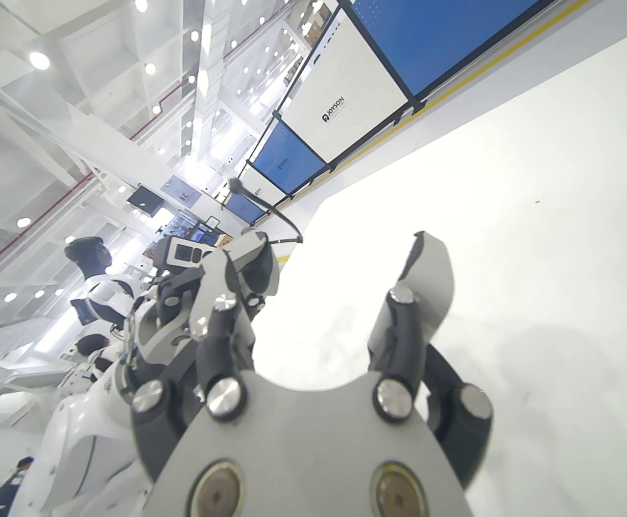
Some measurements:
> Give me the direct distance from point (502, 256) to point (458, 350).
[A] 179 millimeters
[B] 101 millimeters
B
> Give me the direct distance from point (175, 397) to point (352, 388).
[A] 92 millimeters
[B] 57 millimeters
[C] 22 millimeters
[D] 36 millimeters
B
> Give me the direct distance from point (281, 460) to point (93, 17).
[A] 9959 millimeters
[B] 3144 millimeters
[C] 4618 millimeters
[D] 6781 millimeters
C
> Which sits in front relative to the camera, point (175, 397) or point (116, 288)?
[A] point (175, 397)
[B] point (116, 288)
A
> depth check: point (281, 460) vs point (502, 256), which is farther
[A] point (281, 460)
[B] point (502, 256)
B
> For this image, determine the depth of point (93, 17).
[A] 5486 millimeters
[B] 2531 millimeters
B
